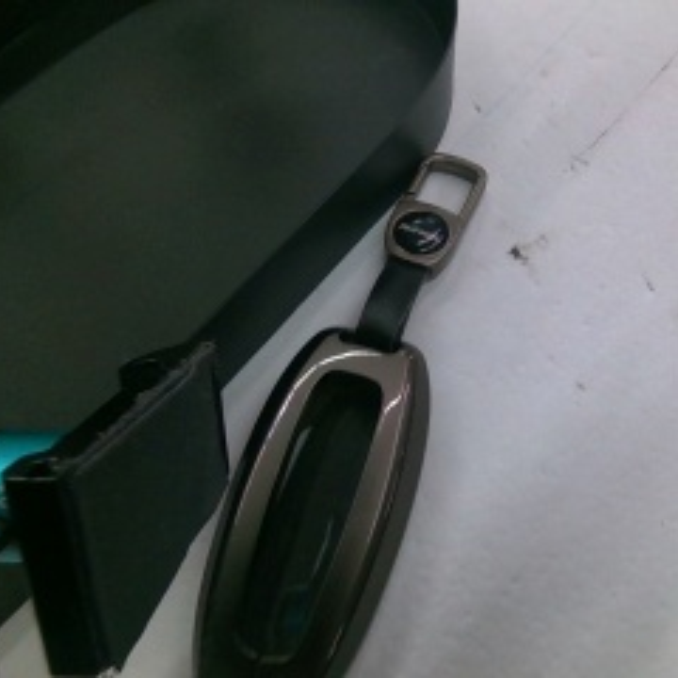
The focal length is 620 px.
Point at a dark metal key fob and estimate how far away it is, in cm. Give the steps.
Location: (312, 521)
Edge pixels: (269, 399), (423, 445)
Span in pixels = sqrt((423 - 269)**2 + (445 - 399)**2) = 161 px
Real span ~ 3.9 cm
Depth = focal length * real span / span in pixels = 620 * 3.9 / 161 = 15.0 cm
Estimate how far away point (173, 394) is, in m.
0.085
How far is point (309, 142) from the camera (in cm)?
20.0
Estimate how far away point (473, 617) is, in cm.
14.4
